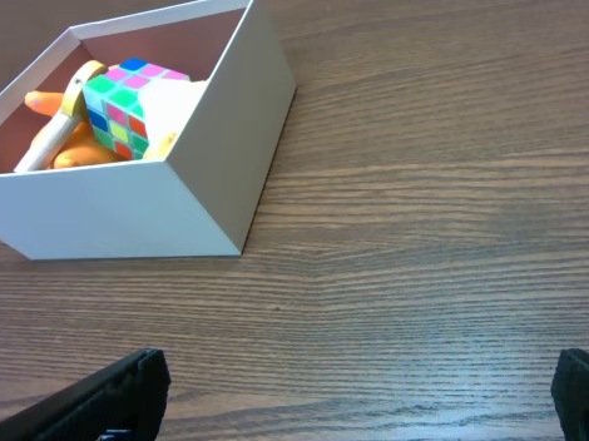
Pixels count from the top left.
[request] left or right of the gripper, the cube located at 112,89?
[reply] Horizontally, the cube located at 112,89 is offset from the gripper to the left.
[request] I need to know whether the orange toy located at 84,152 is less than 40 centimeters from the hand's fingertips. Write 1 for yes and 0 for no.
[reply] 1
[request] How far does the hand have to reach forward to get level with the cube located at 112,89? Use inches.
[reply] The gripper's remaining advance to be level with the cube located at 112,89 is 8.9 inches.
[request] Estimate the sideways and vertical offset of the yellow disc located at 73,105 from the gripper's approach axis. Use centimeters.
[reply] In the gripper frame, pointing the fingers straight at the yellow disc located at 73,105 calls for a shift of 20.6 centimeters left and 2.8 centimeters up.
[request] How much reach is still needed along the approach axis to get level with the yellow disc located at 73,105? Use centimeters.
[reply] The approach-axis offset between the TCP and the yellow disc located at 73,105 is 22.8 centimeters.
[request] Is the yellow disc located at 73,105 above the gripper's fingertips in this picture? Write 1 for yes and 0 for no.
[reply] 1.
